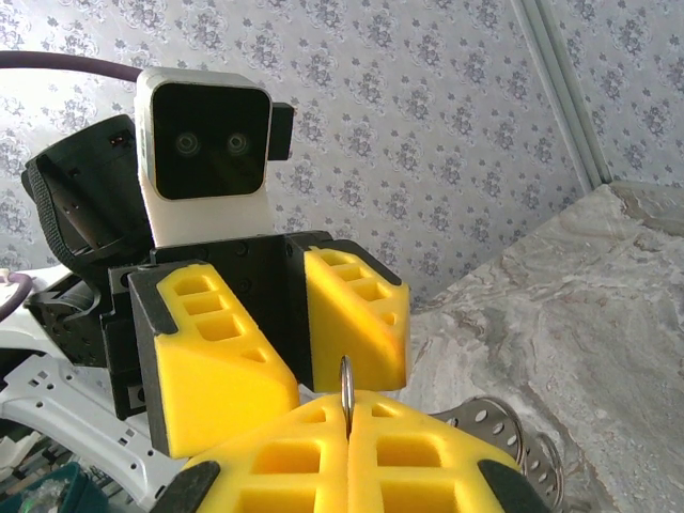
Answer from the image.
> What is the depth value of the spot at pixel (164, 75)? Use a full sentence.
From the look of it, the spot at pixel (164, 75) is 14 cm from the camera.
> Along the camera's optical axis, how much farther is the spot at pixel (65, 416) than the spot at pixel (233, 88)? Use a full sentence.
In this image, the spot at pixel (65, 416) is behind the spot at pixel (233, 88) by roughly 26 cm.
> How far back from the lens is the spot at pixel (210, 76)? Use a full sentence.
From the viewpoint of this photo, the spot at pixel (210, 76) is 15 cm away.
